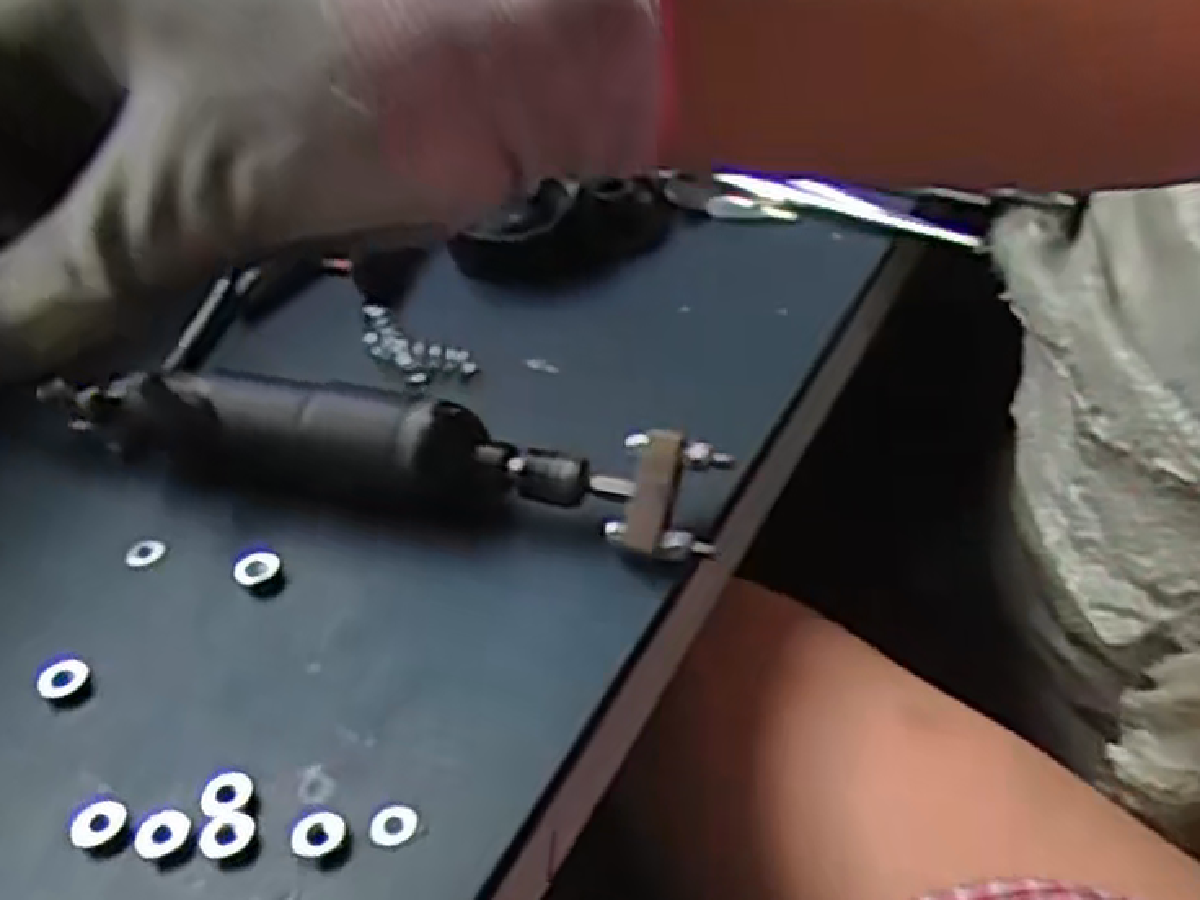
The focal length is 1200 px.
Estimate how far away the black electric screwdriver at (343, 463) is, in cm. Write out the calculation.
Opposite edges: (43, 383), (674, 511)
Real size across the line of sight ≈ 23.7 cm
Size in the image = √((674 - 43)² + (511 - 383)²) = 644 px
Depth = focal length · real size / size in the image = 1200 · 23.7 / 644 = 44.2 cm
